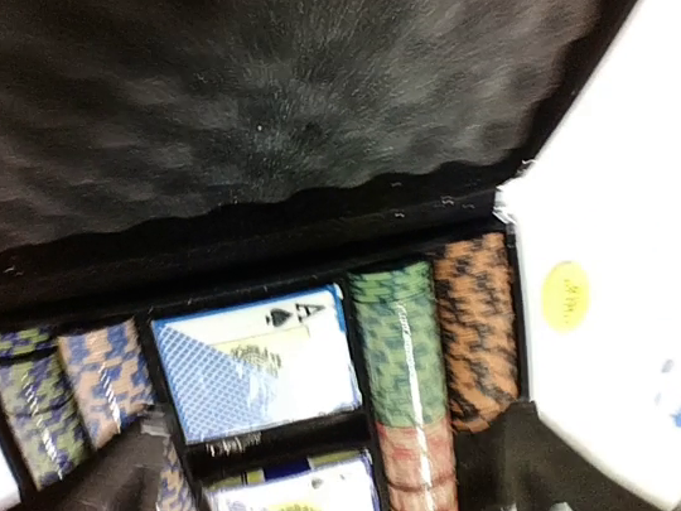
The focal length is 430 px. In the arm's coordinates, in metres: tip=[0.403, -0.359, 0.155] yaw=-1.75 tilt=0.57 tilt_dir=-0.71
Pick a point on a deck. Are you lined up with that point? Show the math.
Deck: at (255, 358)
Spot straight below the gripper: (268, 334)
Error right in the picture ≈ -0.006 m
Error up in the picture ≈ -0.011 m
Picture right, in the arm's axes = (cos(yaw), sin(yaw)) = (cos(-1.75), sin(-1.75)) = (-0.178, -0.984)
Picture up, in the arm's axes = (-sin(yaw), cos(yaw)) = (0.984, -0.178)
Move = error right × picture right + error up × picture up = -0.006 × (-0.178, -0.984) + (-0.011) × (0.984, -0.178) = (-0.010, 0.008) m
Goal = tip + move = (0.403, -0.359) + (-0.010, 0.008) = (0.393, -0.351) m
Distance to move = √((-0.010)² + 0.008²) = 0.013 m
Lined up (within 0.02 m)? 0.013 < 0.02, so yes
